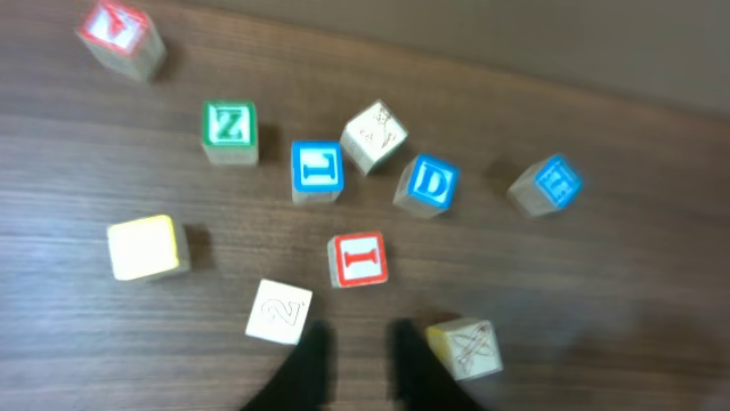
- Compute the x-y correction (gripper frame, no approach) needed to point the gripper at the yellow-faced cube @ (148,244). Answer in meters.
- Left 0.116 m; down 0.033 m.
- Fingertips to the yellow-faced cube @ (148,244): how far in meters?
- 0.154 m.
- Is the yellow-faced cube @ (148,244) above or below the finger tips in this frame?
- Above.
